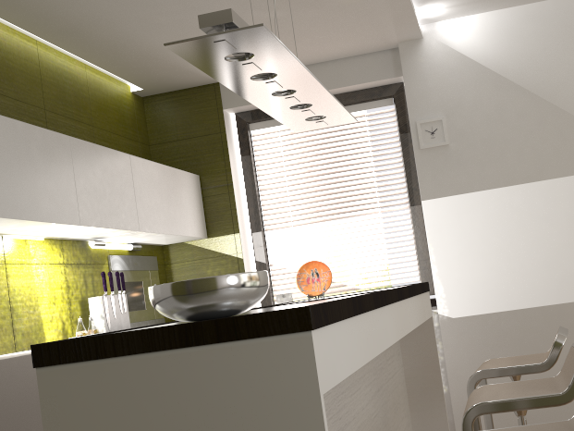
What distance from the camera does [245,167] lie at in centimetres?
574

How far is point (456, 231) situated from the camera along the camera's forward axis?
16.7ft

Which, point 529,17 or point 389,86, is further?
point 389,86

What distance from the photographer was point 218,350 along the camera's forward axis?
1804 mm

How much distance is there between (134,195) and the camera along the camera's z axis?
4584 millimetres

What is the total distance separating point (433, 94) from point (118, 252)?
2.18 m

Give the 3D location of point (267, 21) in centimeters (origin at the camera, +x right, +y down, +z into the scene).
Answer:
(-10, -106, 455)

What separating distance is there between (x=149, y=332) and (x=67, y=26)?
2822 millimetres

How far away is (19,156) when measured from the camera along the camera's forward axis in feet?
11.7

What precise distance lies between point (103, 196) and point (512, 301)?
8.21 ft

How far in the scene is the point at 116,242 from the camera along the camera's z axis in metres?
5.04

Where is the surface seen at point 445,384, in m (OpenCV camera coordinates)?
(1.01, 1.08, 5.14)

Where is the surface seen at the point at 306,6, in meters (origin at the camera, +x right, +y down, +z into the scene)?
(0.11, -1.10, 4.38)

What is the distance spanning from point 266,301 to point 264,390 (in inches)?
153

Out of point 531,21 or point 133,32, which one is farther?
point 531,21

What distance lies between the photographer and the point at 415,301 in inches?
151

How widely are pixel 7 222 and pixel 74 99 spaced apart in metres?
1.49

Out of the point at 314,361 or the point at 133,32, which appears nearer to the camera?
the point at 314,361

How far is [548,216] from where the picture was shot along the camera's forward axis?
494 centimetres

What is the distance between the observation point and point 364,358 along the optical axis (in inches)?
91.0

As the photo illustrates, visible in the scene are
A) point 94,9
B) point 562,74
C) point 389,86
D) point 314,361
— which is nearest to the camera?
point 314,361

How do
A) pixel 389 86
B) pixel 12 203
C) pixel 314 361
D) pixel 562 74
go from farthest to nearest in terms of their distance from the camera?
pixel 389 86 > pixel 562 74 > pixel 12 203 > pixel 314 361

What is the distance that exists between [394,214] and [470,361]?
1.12m
